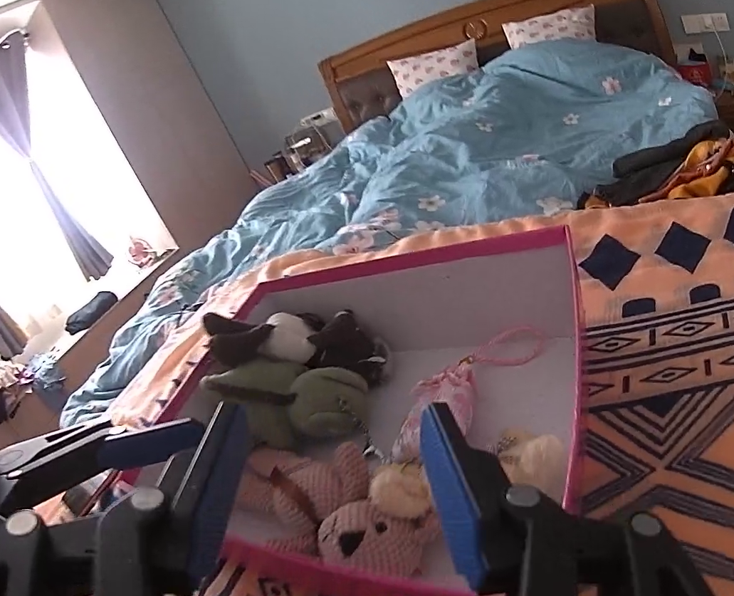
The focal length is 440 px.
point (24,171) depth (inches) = 77
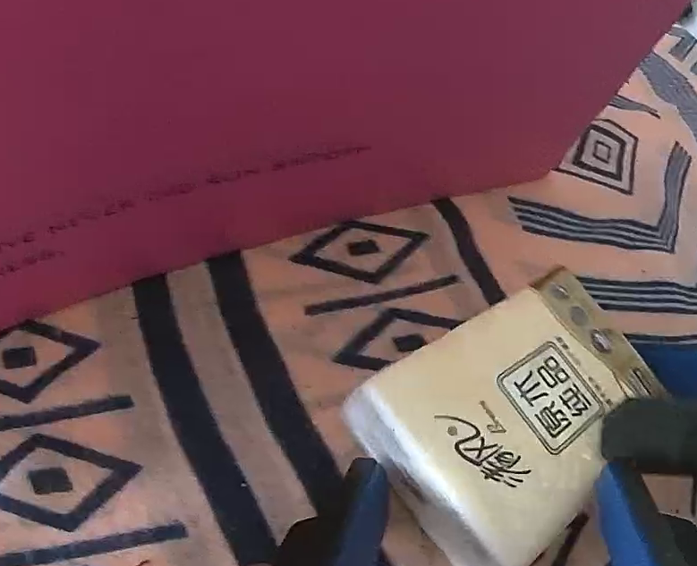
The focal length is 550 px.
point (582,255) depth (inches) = 8
